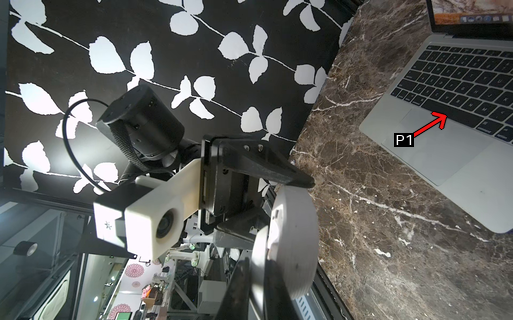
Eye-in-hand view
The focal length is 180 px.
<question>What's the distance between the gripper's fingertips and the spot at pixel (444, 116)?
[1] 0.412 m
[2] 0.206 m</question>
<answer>[1]</answer>
